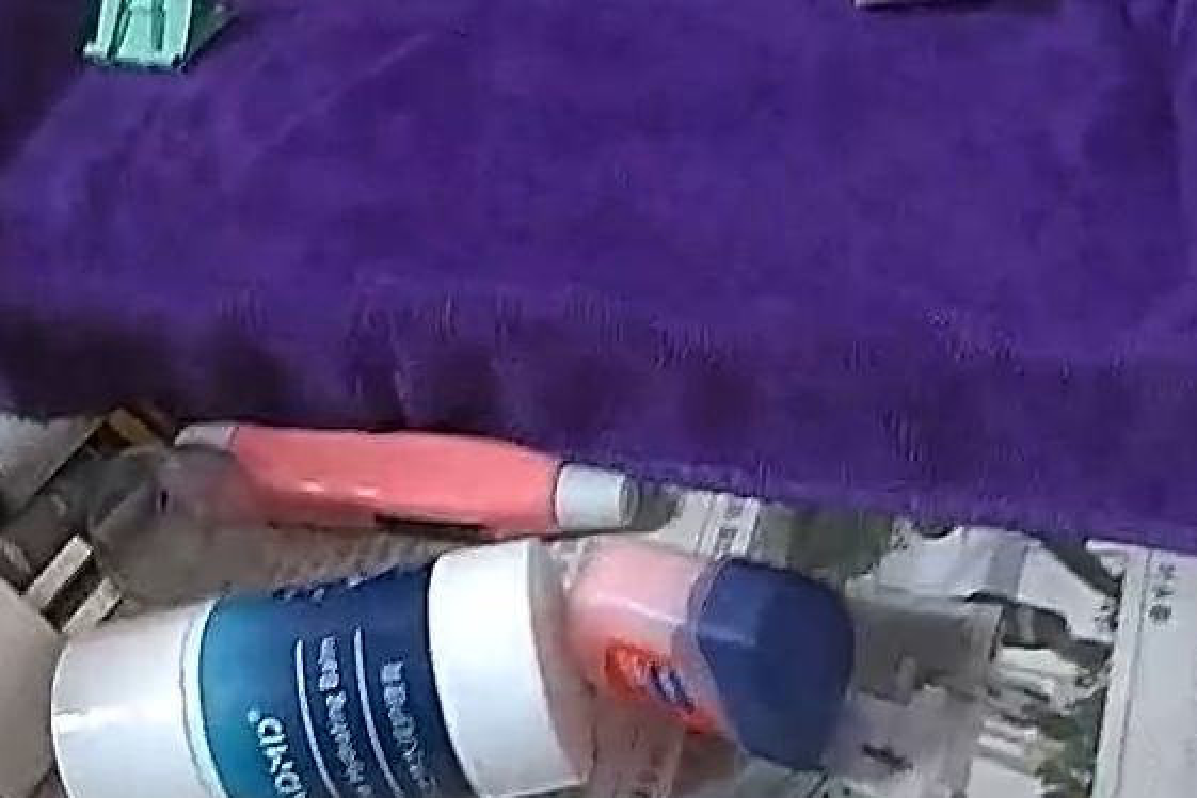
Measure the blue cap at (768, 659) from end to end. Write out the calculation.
Actual size ≈ 2.5 cm
Opposite edges: (746, 750), (790, 572)
Apparent size = √((790 - 746)² + (750 - 572)²) = 183 px
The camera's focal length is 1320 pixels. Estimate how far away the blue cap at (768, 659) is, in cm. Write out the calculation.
Distance from the camera = focal length × actual size / apparent size = 1320 × 2.5 / 183 = 18.0 cm
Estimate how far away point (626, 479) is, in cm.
21.6
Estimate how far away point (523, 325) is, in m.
0.20
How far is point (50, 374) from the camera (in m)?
0.24
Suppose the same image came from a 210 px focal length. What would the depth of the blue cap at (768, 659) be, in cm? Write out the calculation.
Distance from the camera = focal length × actual size / apparent size = 210 × 2.5 / 183 = 2.9 cm
